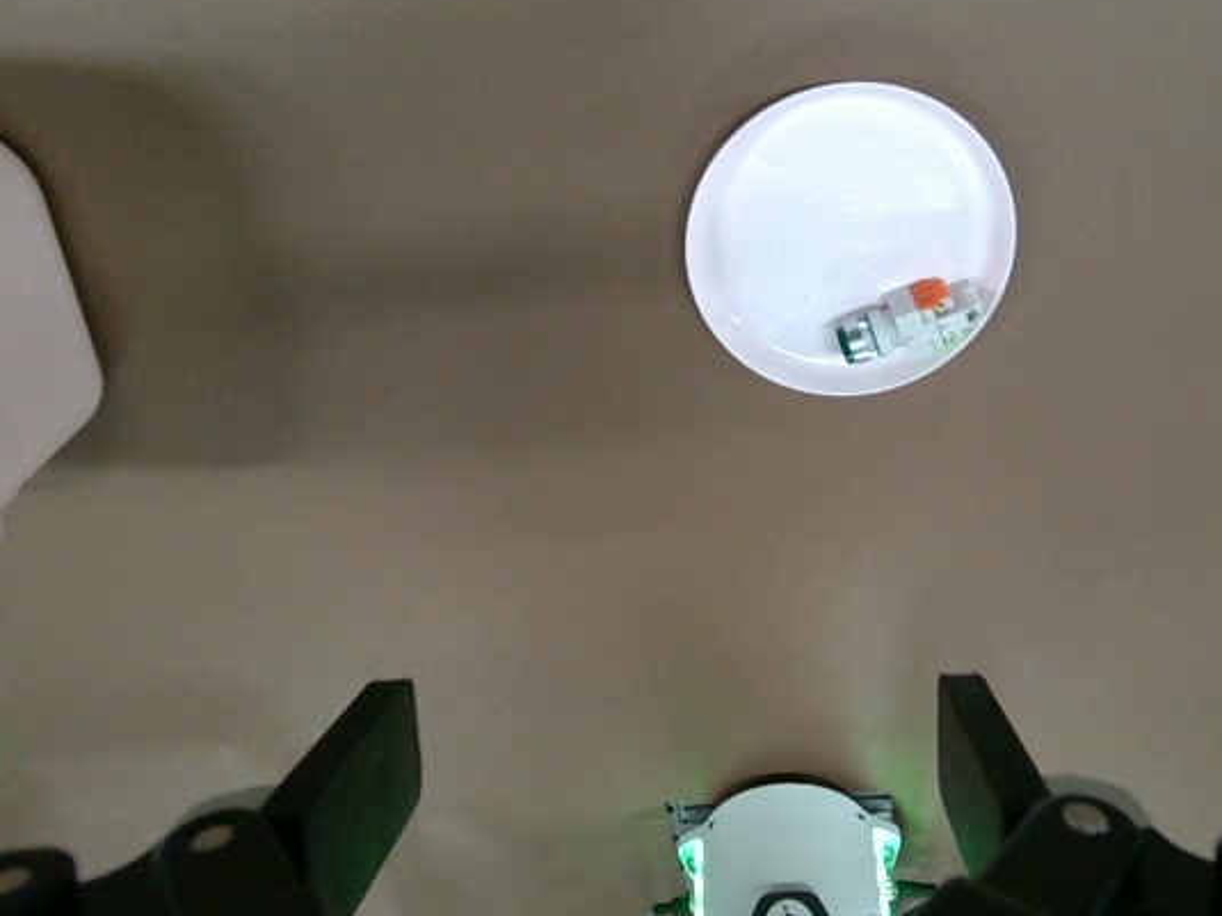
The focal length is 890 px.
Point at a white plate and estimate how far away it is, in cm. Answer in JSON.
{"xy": [855, 190], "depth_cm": 49.2}
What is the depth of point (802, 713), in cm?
68.5
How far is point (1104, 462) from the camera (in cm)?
57.9
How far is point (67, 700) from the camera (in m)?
0.677
